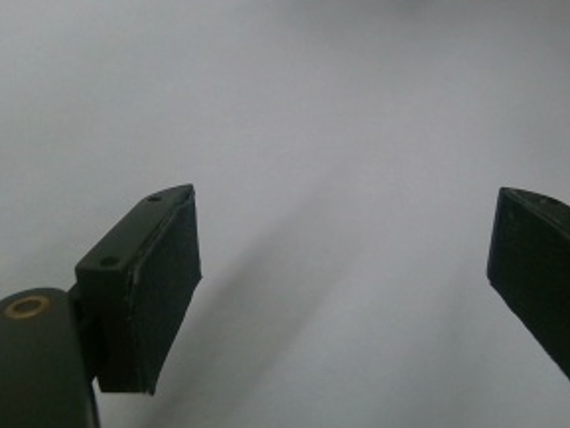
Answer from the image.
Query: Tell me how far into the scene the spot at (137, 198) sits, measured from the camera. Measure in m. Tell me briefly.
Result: Estimated at 0.146 metres.
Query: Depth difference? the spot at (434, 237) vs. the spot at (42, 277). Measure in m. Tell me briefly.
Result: Just about 0.032 metres.
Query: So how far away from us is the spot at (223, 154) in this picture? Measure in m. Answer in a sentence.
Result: It's roughly 0.160 metres from the lens.
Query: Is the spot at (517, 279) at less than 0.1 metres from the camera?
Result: Yep.
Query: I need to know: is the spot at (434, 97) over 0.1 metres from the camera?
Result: Yep.
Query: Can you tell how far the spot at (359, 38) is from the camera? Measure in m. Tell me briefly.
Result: Around 0.198 metres.
